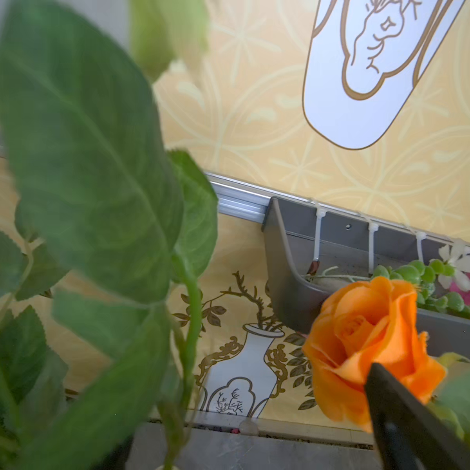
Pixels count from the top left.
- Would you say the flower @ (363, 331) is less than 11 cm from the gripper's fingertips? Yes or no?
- yes
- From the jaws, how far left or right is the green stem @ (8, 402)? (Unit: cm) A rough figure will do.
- Something like 12 cm to the left.
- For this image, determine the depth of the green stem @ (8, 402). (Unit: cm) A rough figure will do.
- It's 14 cm away.
